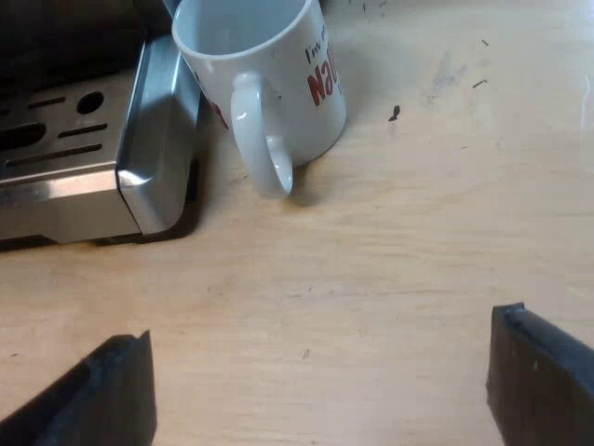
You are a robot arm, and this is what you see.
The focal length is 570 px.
Q1. Figure out whether the surface at 54,78 or the surface at 223,277 is nearer the camera.
A1. The surface at 223,277.

Q2. The surface at 377,225 or the surface at 276,417, which one's closer?
A2. The surface at 276,417.

Q3. how far between the surface at 276,417 and the surface at 377,225
A3. 11.9 centimetres.

Q4. Depth of the surface at 428,25 from the viewer?
A4. 40.5 centimetres.

